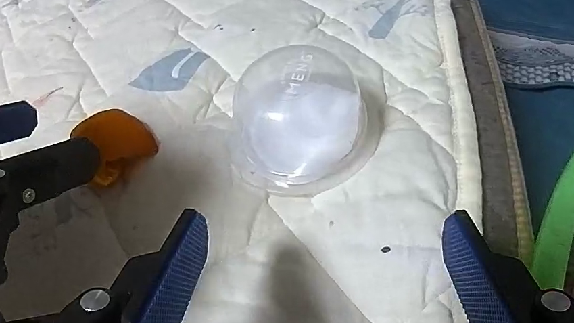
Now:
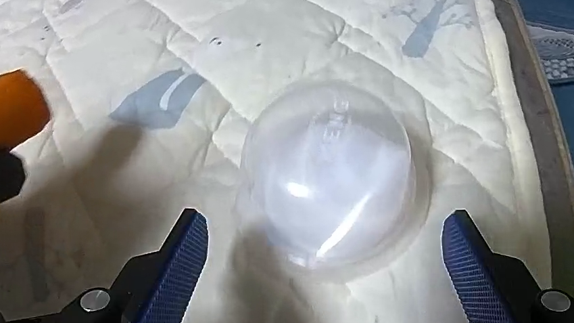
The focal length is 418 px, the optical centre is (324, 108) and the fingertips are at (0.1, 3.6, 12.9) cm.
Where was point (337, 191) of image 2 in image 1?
[305, 126]
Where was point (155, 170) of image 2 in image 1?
[166, 119]
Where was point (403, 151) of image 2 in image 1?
[355, 96]
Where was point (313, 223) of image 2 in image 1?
[286, 151]
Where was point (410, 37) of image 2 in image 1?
[375, 24]
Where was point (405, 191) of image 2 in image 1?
[358, 126]
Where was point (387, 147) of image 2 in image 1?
[345, 94]
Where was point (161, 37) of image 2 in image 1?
[174, 26]
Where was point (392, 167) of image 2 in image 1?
[347, 108]
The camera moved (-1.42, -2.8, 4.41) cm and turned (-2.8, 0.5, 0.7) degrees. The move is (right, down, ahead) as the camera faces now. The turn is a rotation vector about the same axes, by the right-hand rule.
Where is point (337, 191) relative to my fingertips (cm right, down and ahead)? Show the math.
Same point in image 1: (305, 126)
Lens distortion: small
With the camera's turn undone = (305, 126) rotated by (2.8, -0.5, -0.7) degrees = (301, 106)
Disparity in y = 106 - 191 = -85 px
Pixels from centre = 106 - 108 = -2 px
Depth = (focal length * move down - pixels from centre * move ahead) / disparity = (418 * (-2.8) - (-2) * 4.41) / (-85) = (-1170.4 - (-8.82)) / (-85) = -1161.58 / (-85) = 13.7 cm
Right of the camera = (x - centre x) * depth / focal length = (337 - 324) * 13.7 / 418 = 0.4 cm
Down from the camera = (y - centre y) * depth / focal length = (191 - 108) * 13.7 / 418 = 2.7 cm
From the fingertips = (right, down, depth) - fingertips = (0.4, 2.7, 13.7) - (0.1, 3.6, 12.9) = (0.3, -0.9, 0.8) cm
Between the fingers? maybe
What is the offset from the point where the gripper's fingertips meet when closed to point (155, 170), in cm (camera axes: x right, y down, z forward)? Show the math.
Same point in image 1: (166, 119)
Lens distortion: significant, but it mostly cancels in the depth
With the camera's turn undone = (166, 119) rotated by (2.8, -0.5, -0.7) degrees = (162, 101)
Disparity in y = 101 - 170 = -69 px
Pixels from centre = 101 - 108 = -7 px
Depth = (focal length * move down - pixels from centre * move ahead) / disparity = (418 * (-2.8) - (-7) * 4.41) / (-69) = (-1170.4 - (-30.87)) / (-69) = -1139.53 / (-69) = 16.5 cm
Right of the camera: about -7.1 cm
Down from the camera: about 2.6 cm
From the fingertips = (right, down, depth) - fingertips = (-7.1, 2.6, 16.5) - (0.1, 3.6, 12.9) = (-7.2, -1.0, 3.6) cm
Between the fingers? no
